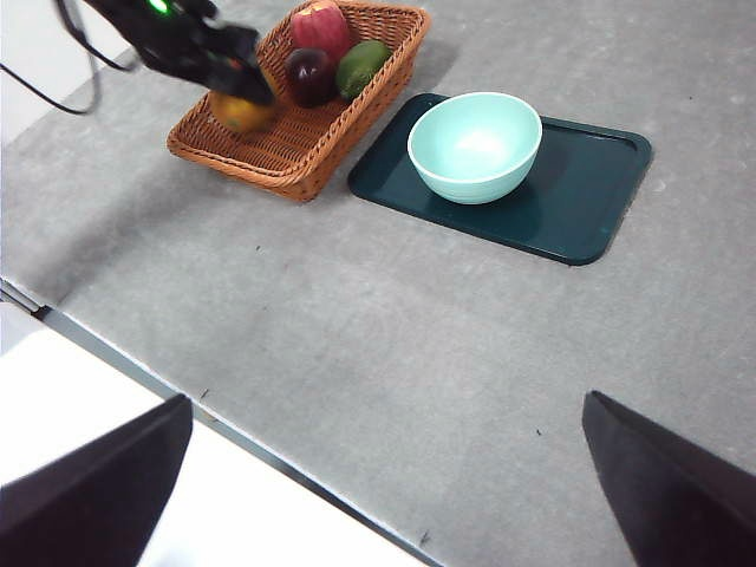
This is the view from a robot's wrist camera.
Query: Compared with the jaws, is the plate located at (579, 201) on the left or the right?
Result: right
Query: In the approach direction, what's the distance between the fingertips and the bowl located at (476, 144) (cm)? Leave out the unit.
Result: 43.7
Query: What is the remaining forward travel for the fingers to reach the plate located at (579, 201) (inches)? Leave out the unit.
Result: 14.8
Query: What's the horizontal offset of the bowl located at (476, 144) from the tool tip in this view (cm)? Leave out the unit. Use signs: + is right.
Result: +8.8
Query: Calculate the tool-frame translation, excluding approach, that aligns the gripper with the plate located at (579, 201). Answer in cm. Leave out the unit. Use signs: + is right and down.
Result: (+17.5, +3.5)
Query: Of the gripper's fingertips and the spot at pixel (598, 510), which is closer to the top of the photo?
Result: the gripper's fingertips
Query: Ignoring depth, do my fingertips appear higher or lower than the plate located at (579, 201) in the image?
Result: lower
